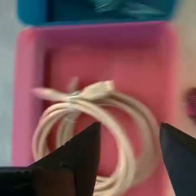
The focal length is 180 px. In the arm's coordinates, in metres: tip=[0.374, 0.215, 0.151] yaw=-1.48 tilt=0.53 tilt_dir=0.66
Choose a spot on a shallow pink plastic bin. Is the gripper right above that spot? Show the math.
Shallow pink plastic bin: at (28, 95)
Going straight down, the gripper lands at: (154, 126)
Gap right in the image ≈ -0.157 m
Gap up in the image ≈ 0.039 m
Image right, in the arm's axes = (cos(yaw), sin(yaw)) = (cos(-1.48), sin(-1.48)) = (0.091, -0.996)
Image up, in the arm's axes = (-sin(yaw), cos(yaw)) = (0.996, 0.091)
Move = gap right × image right + gap up × image up = -0.157 × (0.091, -0.996) + 0.039 × (0.996, 0.091) = (0.025, 0.160) m
New position = tip + move = (0.374, 0.215) + (0.025, 0.160) = (0.399, 0.375) m
Distance to move = √(0.025² + 0.160²) = 0.162 m
Lined up (within 0.02 m)? 0.162 ≥ 0.02, so no
